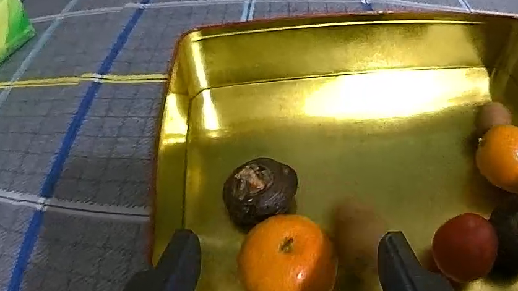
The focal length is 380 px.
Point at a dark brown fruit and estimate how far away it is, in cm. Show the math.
Pixel: (259, 189)
Edge pixels: (224, 203), (296, 175)
Size in pixels = sqrt((296 - 224)^2 + (203 - 175)^2) = 77 px
Actual size ≈ 3.7 cm
Distance from the camera = focal length * actual size / size in pixels = 380 * 3.7 / 77 = 18.3 cm
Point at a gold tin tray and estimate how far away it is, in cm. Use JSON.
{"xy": [369, 106], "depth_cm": 23.5}
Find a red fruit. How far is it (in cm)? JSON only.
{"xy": [465, 243], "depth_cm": 14.5}
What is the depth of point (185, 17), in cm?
31.4
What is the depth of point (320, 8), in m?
0.316
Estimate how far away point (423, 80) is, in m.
0.249
